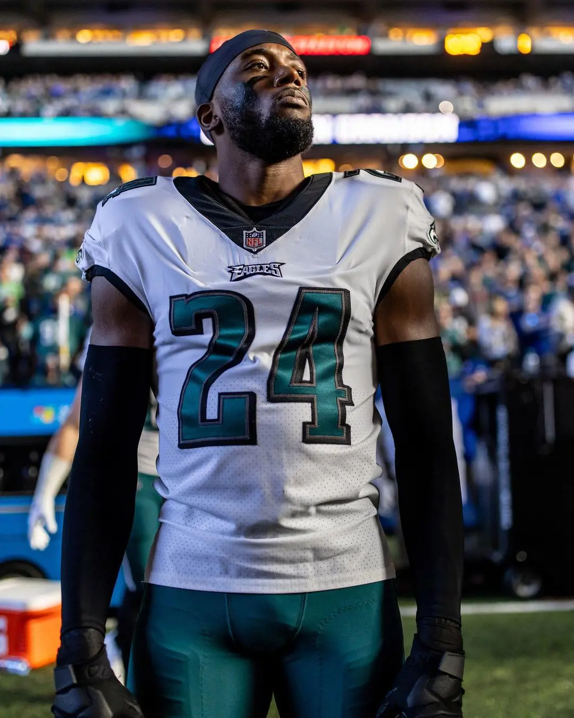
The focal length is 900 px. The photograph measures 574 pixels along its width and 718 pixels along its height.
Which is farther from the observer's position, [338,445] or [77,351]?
[77,351]

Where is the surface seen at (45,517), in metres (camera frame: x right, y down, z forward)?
(-1.01, 0.66, 3.78)

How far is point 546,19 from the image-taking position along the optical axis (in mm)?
25375

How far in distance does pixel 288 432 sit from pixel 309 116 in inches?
21.0

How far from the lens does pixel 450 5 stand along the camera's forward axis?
2528 centimetres

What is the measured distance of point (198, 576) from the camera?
1286 mm

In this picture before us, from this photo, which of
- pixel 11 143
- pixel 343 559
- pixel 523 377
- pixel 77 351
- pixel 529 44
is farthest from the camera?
pixel 529 44

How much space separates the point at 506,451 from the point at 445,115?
15.0m

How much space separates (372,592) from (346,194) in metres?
0.61

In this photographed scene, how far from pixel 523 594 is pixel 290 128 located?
15.2ft

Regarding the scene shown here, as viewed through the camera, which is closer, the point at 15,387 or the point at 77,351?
the point at 15,387

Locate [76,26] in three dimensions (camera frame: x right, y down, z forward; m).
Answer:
(-5.83, -9.20, 24.89)

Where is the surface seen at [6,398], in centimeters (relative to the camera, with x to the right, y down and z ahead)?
(-179, 25, 574)

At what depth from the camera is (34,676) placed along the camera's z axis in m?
4.10

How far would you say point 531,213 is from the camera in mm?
15211

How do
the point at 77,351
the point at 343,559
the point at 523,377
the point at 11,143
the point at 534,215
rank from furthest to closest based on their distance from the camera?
the point at 11,143 > the point at 534,215 > the point at 77,351 > the point at 523,377 > the point at 343,559

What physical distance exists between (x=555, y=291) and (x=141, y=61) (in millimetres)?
15112

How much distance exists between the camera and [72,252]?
38.2 feet

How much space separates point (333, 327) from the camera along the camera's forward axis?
133 cm

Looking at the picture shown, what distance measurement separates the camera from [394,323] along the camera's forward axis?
1390 mm

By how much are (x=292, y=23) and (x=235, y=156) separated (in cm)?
2522

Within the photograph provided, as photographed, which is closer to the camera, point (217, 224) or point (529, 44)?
point (217, 224)

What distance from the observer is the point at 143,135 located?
63.9 feet
